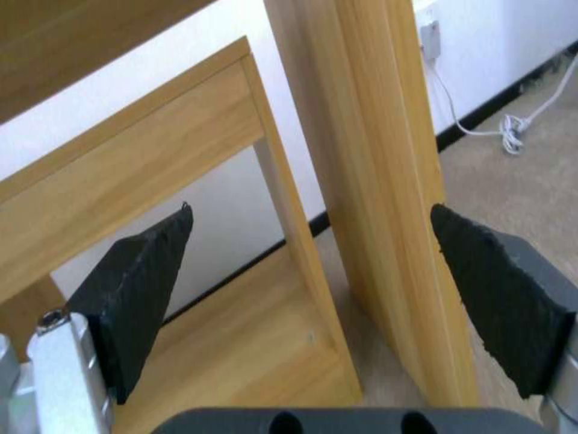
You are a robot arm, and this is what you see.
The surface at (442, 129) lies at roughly 104.1 centimeters from the camera.
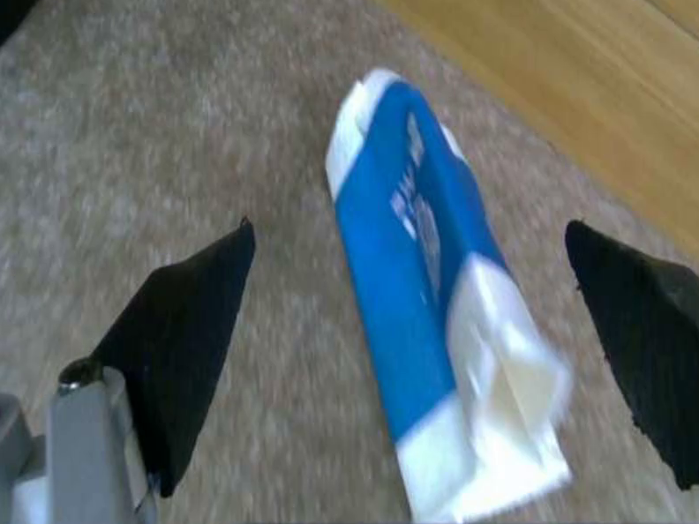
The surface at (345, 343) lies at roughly 20.6 centimeters from the camera.
